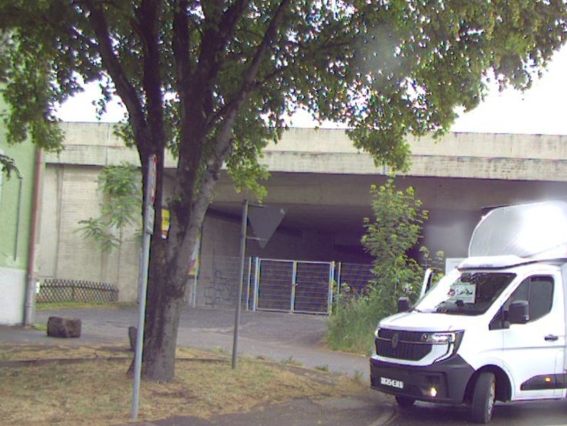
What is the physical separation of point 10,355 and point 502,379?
7.39m

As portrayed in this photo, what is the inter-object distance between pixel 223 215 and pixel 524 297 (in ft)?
91.7

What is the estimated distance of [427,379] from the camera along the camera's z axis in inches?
403

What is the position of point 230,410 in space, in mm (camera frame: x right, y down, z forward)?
(-690, 2476, 9780)

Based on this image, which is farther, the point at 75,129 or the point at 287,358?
the point at 75,129

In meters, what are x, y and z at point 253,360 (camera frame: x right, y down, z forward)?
(-0.54, 2.53, 13.45)

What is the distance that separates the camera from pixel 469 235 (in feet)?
40.9

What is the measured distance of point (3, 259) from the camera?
1803 centimetres

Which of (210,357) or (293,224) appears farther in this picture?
(293,224)

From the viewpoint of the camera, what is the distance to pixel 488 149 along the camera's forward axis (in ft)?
98.2

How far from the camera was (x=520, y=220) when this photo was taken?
11.7 meters

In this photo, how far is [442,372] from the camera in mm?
10162

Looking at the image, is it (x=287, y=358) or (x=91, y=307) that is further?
(x=91, y=307)

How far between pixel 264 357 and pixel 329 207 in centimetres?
2199

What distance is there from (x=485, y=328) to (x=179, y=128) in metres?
5.11

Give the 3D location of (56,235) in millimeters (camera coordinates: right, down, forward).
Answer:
(-9713, 987, 33070)

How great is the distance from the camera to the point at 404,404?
37.2 feet

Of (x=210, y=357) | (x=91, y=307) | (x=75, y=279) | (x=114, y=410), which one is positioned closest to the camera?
(x=114, y=410)

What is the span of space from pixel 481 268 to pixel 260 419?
4.14m

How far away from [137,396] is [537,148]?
918 inches

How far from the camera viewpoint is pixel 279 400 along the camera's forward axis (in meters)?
10.7

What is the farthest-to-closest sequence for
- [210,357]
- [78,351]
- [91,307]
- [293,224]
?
[293,224] > [91,307] > [210,357] > [78,351]

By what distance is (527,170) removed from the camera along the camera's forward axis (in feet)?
97.2
